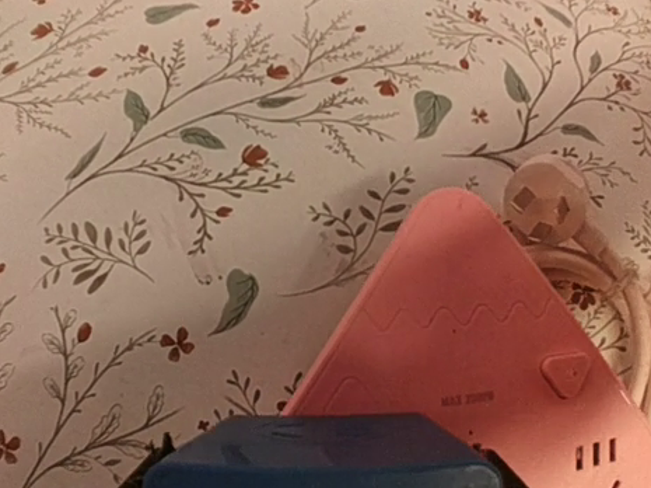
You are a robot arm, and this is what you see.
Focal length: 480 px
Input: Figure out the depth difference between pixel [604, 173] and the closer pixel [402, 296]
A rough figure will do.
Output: Around 4 in, I think.
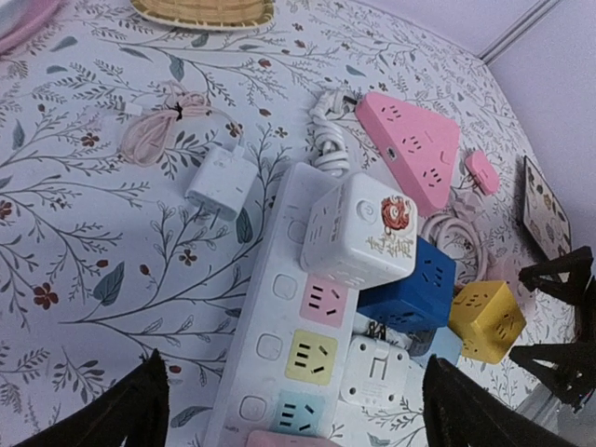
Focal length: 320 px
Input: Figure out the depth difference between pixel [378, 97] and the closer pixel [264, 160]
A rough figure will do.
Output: Around 2 in, I think.
